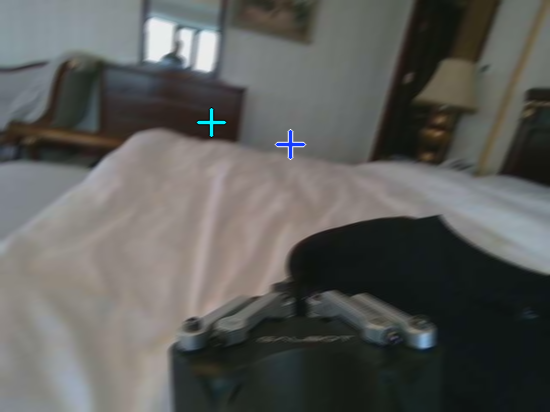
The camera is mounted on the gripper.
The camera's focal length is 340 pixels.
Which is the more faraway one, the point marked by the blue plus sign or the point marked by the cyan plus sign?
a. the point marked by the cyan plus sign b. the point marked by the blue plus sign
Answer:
b
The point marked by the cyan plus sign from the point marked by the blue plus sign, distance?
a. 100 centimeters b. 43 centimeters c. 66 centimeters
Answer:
a
